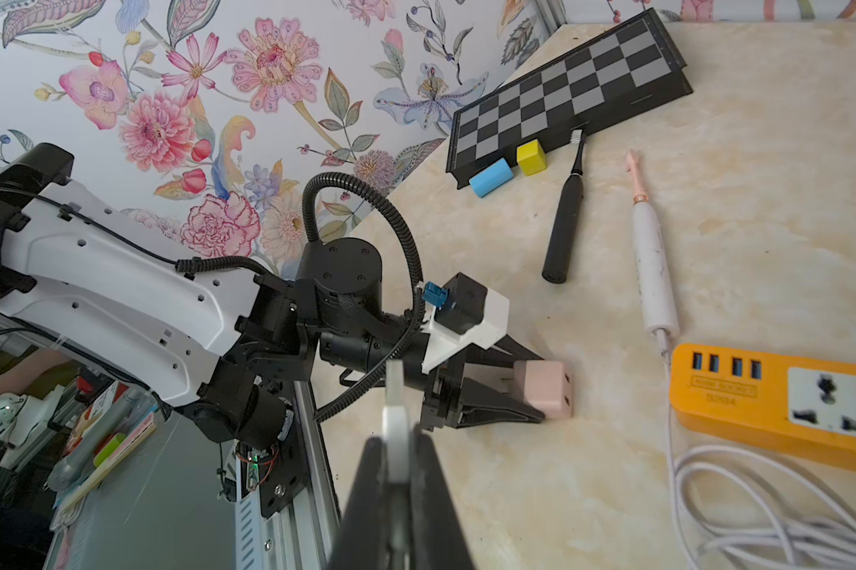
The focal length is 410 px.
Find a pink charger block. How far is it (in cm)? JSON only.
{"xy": [545, 392], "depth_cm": 34.2}
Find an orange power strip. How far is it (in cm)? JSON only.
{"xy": [809, 394], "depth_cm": 24.4}
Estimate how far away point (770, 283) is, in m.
0.314
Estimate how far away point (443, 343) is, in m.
0.303
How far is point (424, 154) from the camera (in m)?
0.834
